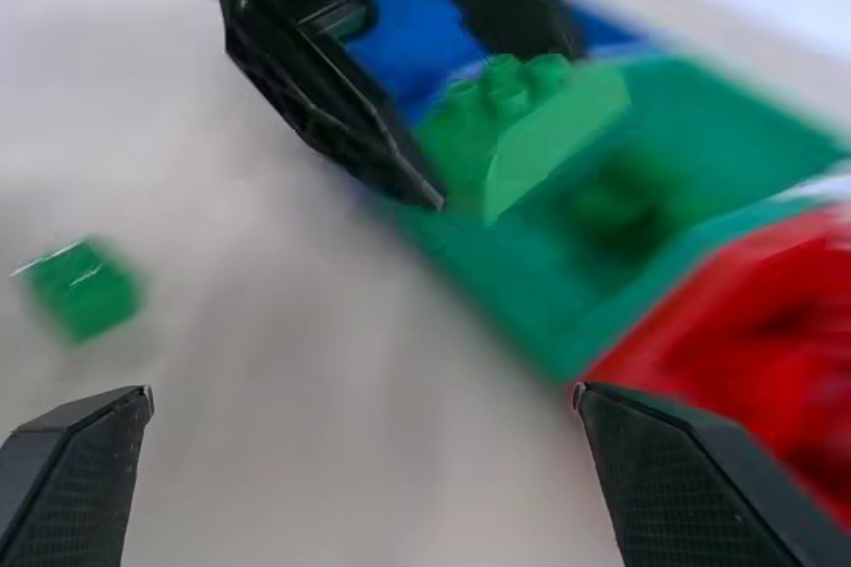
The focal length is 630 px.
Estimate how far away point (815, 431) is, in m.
0.198
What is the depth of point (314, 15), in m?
0.180
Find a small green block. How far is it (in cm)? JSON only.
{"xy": [81, 285], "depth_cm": 22.2}
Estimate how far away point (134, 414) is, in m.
0.095
